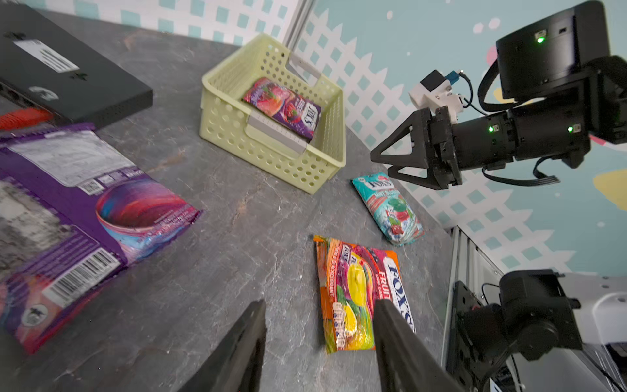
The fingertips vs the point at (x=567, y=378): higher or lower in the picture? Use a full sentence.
The fingertips are higher in the picture.
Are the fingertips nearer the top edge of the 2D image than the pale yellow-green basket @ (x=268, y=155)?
No.
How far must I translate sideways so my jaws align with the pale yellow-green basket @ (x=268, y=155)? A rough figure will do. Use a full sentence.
The sideways correction needed to align the end effector with the pale yellow-green basket is 68 millimetres to the left.
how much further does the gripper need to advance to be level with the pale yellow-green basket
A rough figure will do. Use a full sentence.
Counting only the direction the gripper points, the pale yellow-green basket is ahead of the jaw tips by 237 millimetres.
